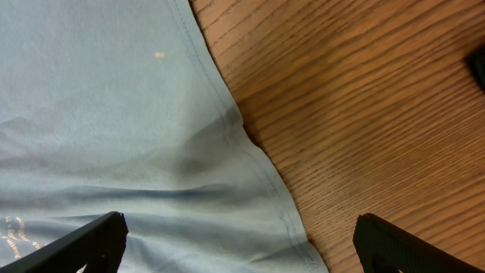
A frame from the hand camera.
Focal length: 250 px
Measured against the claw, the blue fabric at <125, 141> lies left.
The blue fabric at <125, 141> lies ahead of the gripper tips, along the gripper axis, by 4.4 inches.
